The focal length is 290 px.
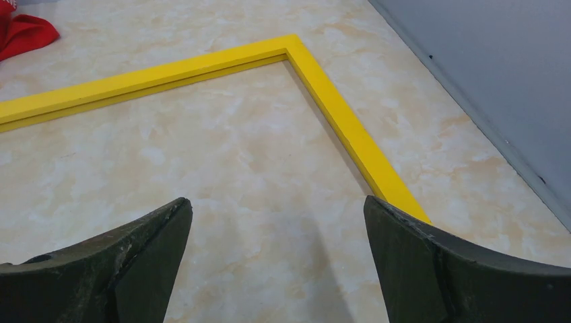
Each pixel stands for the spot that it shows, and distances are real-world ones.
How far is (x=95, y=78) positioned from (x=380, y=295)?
33.7cm

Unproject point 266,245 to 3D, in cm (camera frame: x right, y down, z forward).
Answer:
(-1.4, 5.9, 21.0)

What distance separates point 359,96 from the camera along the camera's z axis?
0.295 m

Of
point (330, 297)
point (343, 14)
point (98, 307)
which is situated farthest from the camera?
point (343, 14)

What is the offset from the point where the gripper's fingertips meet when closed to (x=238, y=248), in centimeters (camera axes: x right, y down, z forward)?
(-3.0, 4.1, 5.9)

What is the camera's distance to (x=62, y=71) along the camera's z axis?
0.309m

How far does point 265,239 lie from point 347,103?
15.9 cm

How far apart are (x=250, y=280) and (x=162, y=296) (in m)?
0.091

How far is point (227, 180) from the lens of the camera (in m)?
0.240

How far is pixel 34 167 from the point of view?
0.243 metres

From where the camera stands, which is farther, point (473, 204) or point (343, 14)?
point (343, 14)

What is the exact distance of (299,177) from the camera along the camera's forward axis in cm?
24.2

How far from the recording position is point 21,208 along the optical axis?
222mm

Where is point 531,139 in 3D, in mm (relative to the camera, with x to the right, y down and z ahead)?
(237, -23, 277)

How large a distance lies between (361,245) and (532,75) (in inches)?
9.39

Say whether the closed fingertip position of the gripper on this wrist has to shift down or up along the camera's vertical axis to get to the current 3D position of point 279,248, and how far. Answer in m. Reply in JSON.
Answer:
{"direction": "down", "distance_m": 0.041}

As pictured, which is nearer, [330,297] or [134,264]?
[134,264]

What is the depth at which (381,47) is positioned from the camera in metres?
0.342

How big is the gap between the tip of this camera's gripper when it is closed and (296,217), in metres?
0.078

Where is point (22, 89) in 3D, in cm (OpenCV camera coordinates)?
(-26.8, -7.5, 29.3)

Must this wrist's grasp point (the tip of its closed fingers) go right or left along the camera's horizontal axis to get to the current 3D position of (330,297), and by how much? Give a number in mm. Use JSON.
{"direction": "right", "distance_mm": 33}

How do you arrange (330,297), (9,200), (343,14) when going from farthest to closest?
(343,14) → (9,200) → (330,297)

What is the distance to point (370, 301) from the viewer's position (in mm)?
190

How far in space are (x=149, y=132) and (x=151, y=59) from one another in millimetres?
108

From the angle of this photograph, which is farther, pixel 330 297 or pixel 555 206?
pixel 555 206

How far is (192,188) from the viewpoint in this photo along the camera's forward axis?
235mm

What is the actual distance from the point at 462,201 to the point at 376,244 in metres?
0.141
